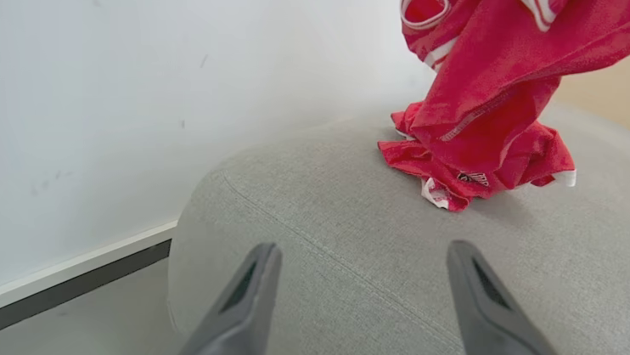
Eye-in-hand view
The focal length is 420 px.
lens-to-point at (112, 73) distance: 559 millimetres.
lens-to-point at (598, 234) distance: 421 millimetres.
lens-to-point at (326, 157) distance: 468 millimetres.
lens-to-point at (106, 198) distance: 628 millimetres.
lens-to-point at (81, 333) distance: 601 millimetres.
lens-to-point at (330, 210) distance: 398 millimetres.
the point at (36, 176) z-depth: 539 millimetres.
